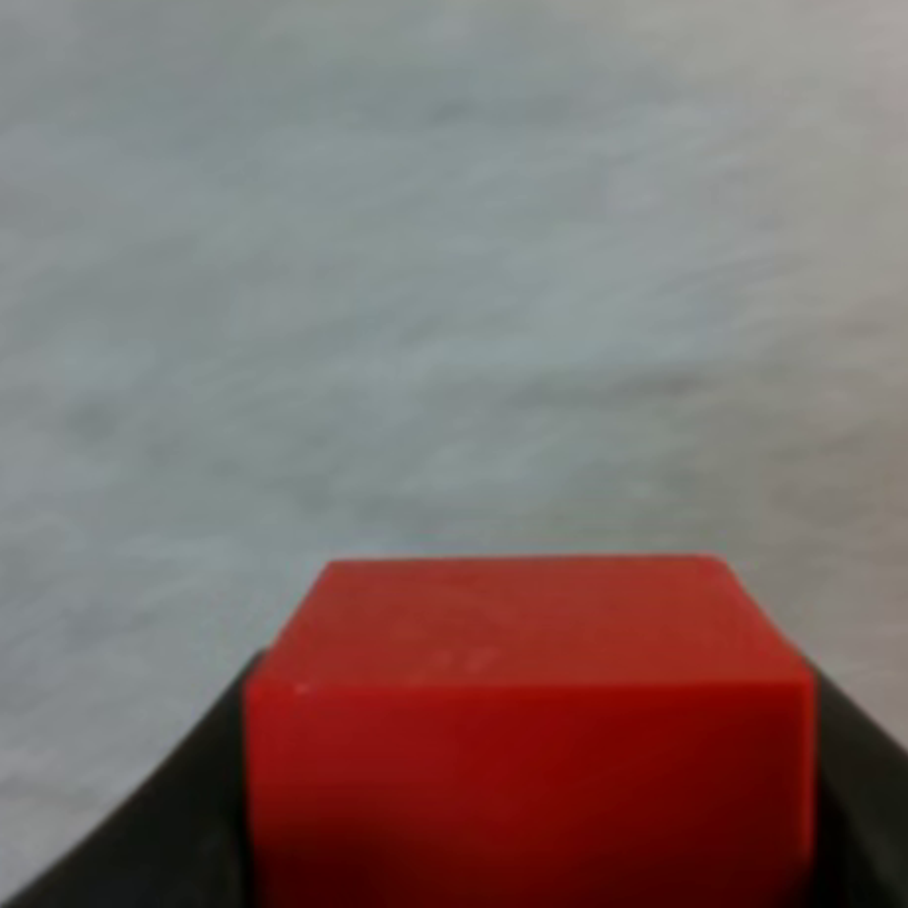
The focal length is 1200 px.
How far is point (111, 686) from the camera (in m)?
0.382
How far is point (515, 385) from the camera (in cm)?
39.1
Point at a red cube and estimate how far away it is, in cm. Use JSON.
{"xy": [550, 731], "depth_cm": 9.0}
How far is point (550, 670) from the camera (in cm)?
9.3
